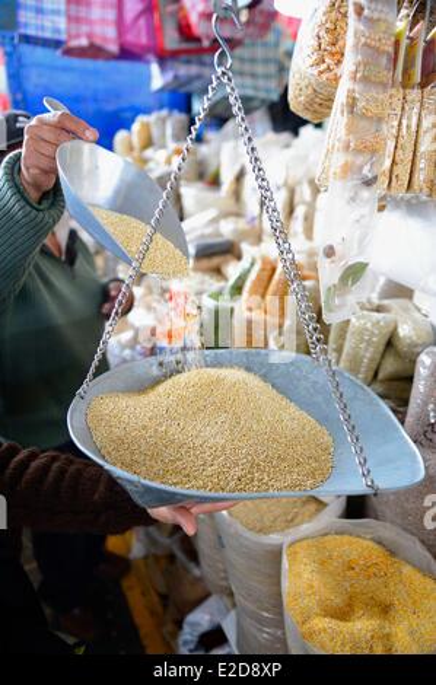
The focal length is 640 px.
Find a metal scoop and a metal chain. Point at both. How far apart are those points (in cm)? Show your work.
Metal scoop: pixel (110, 191), depth ≈ 84.6 cm
Metal chain: pixel (295, 280), depth ≈ 63.7 cm
Difference in the image plane ≈ 26.1 cm
Depth difference = 84.6 - 63.7 = 20.9 cm
Total distance = sqrt(difference in the image plane^2 + depth difference^2) = sqrt(26.1^2 + 20.9^2) = 33.4 cm
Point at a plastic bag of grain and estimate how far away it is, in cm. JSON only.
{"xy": [264, 563], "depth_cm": 98.5}
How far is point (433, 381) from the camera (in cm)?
85.6
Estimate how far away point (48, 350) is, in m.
1.110
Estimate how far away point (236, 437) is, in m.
0.735
